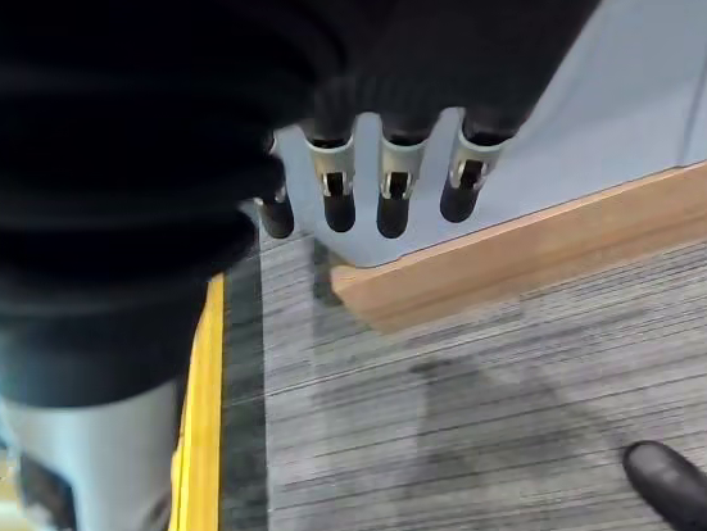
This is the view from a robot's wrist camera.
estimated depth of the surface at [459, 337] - 630 millimeters.
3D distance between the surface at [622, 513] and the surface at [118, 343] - 623 millimeters.
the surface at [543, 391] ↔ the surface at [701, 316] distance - 217 millimeters.
